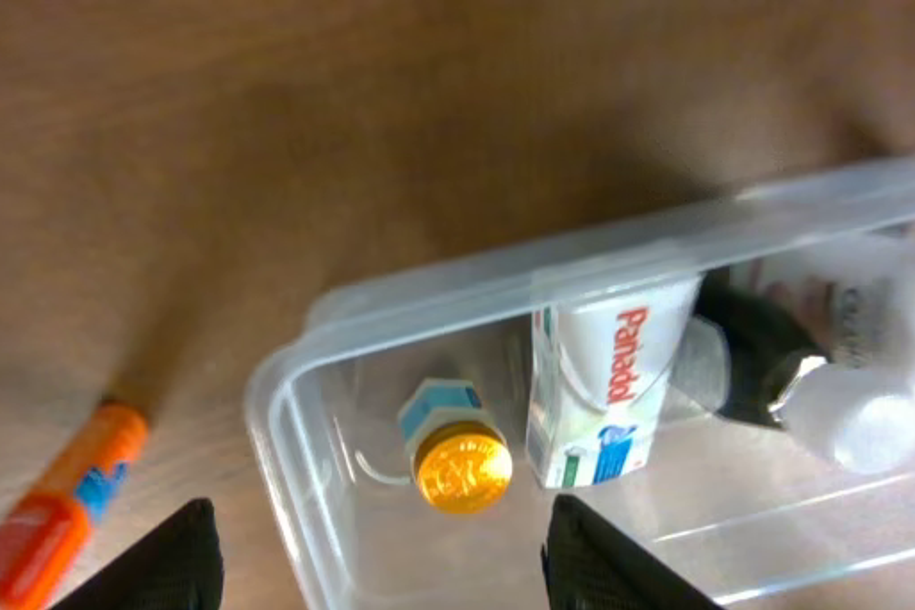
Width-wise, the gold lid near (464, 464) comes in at 39 millimeters.
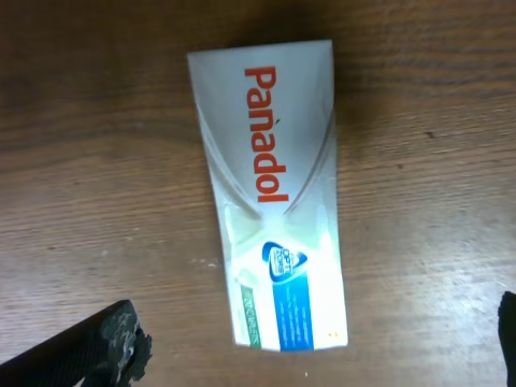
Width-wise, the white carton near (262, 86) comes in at 46 millimeters.
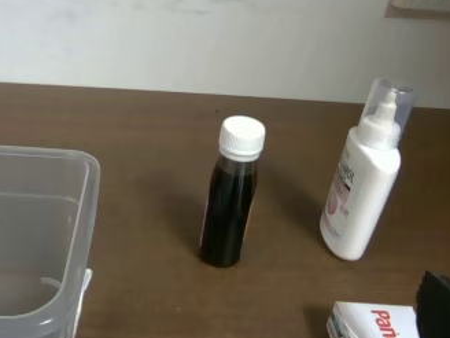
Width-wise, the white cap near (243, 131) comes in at 30 millimeters.
